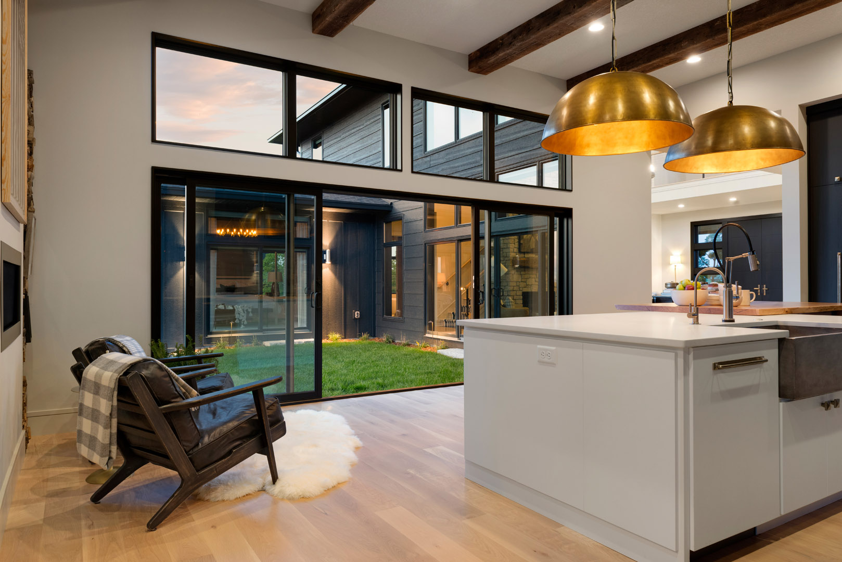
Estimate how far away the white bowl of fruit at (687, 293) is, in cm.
377.3
